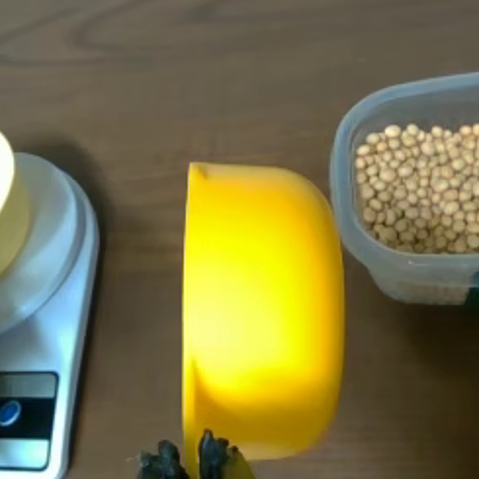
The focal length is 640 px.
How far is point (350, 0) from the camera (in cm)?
48.8
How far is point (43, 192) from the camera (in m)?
0.412
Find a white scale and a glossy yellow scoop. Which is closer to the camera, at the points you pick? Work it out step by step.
White scale: at (6, 337), depth ~ 38.1 cm
Glossy yellow scoop: at (262, 278), depth ~ 10.8 cm
Depths: 10.8 < 38.1
Closer: glossy yellow scoop
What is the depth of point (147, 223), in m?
0.427
